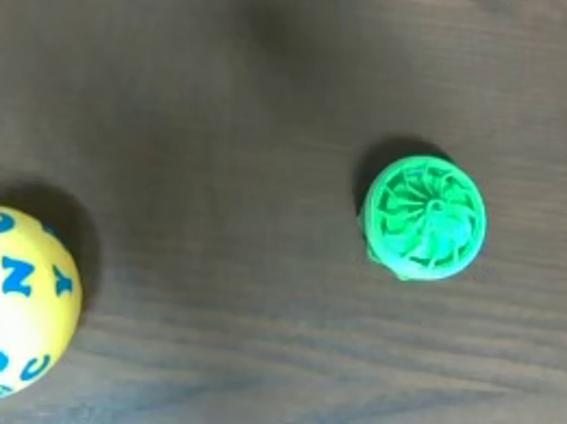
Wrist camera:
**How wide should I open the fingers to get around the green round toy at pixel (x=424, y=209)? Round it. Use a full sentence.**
Width-wise, the green round toy at pixel (x=424, y=209) comes in at 2 in.

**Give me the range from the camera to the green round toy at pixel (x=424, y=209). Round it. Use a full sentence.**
Relative to the camera, the green round toy at pixel (x=424, y=209) sits at a depth of 12 in.

